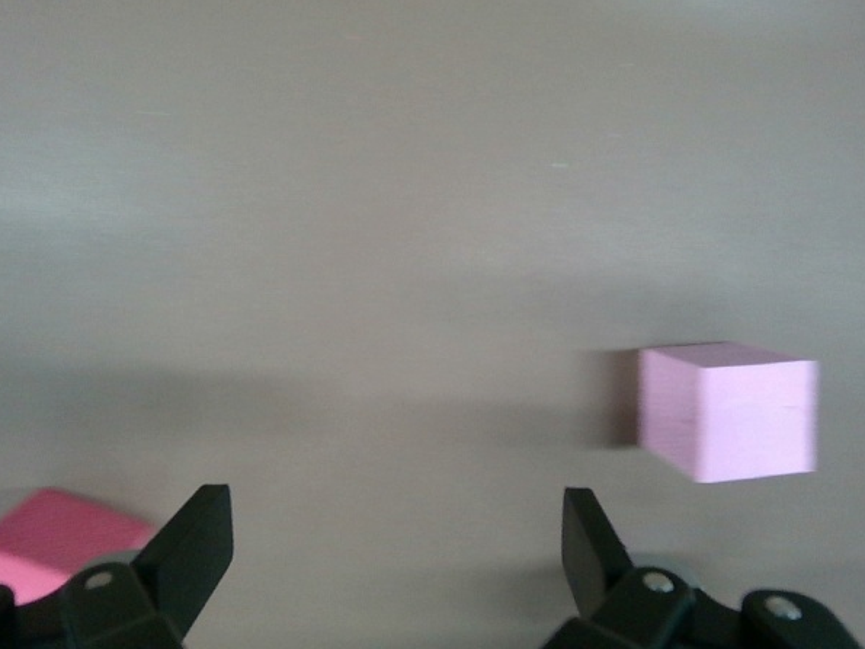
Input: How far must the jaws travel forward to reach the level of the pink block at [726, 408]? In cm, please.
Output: 12.1 centimetres.
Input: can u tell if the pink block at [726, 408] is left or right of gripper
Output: Right.
